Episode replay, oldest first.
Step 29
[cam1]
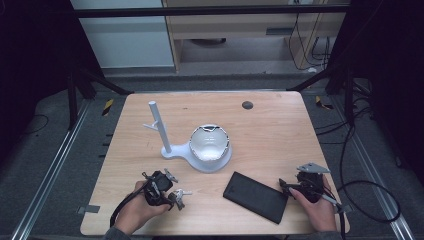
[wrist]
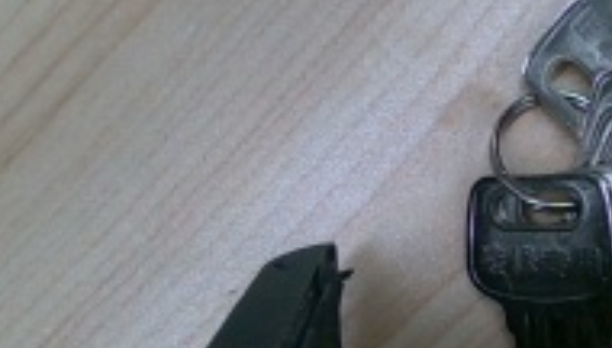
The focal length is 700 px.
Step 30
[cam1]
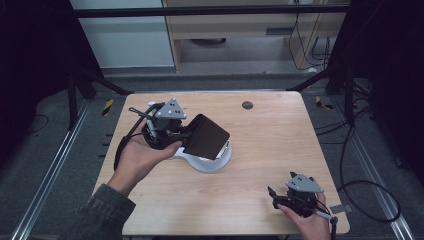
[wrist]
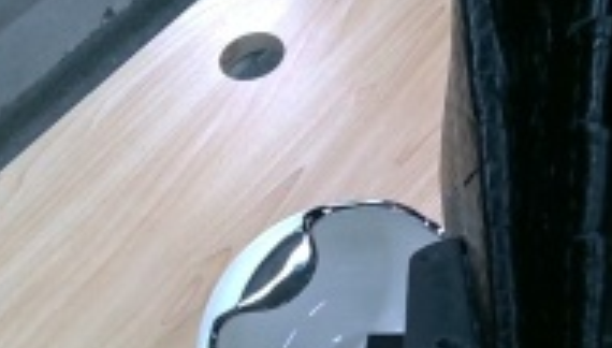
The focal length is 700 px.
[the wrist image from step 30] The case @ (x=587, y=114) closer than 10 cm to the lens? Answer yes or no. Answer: yes
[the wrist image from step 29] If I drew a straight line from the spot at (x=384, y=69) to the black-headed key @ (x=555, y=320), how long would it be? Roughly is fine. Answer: approximately 5 cm
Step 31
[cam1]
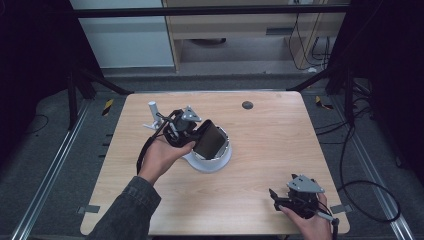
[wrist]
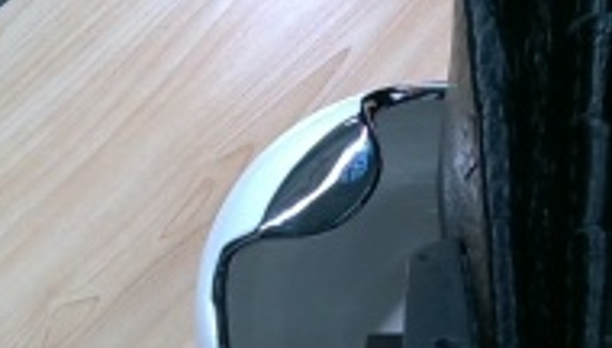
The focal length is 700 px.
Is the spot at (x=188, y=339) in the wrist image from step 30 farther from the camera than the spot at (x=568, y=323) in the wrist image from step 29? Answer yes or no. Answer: yes
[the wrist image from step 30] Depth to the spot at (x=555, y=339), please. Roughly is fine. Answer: approximately 8 cm
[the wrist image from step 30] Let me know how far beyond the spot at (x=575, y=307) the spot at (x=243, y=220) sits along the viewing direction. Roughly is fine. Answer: approximately 38 cm
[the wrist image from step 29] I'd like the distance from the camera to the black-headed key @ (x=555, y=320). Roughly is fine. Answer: approximately 10 cm
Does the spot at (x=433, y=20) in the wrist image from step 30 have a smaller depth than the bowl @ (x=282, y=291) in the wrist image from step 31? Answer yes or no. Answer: no
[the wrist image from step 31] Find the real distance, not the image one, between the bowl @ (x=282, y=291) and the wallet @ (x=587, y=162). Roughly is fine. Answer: approximately 12 cm
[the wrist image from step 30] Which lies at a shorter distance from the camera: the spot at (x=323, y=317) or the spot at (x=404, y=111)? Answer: the spot at (x=323, y=317)
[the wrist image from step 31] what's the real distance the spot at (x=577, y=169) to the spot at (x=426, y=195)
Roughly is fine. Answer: approximately 12 cm
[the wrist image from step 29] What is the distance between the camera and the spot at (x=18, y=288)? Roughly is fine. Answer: approximately 13 cm
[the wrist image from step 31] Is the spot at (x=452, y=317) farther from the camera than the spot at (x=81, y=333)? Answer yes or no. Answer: no
